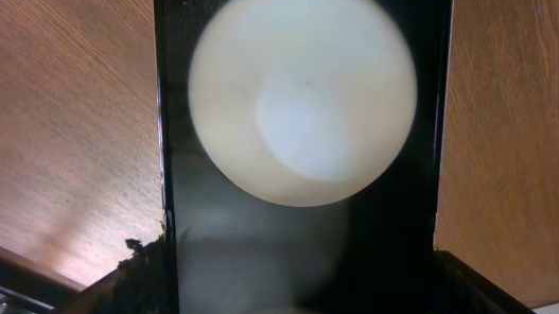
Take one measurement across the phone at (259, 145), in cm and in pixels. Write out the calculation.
Actual size: about 6.9 cm
Edge pixels: (161, 145), (440, 145)
Size in pixels = 440 - 161 = 279 px
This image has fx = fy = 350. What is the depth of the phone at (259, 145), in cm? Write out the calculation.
Depth = focal length * actual size / size in pixels = 350 * 6.9 / 279 = 8.7 cm
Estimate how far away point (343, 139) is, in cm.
8.4
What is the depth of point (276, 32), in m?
0.080
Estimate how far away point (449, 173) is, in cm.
27.5
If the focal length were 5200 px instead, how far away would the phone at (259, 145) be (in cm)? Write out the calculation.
Depth = focal length * actual size / size in pixels = 5200 * 6.9 / 279 = 128.6 cm
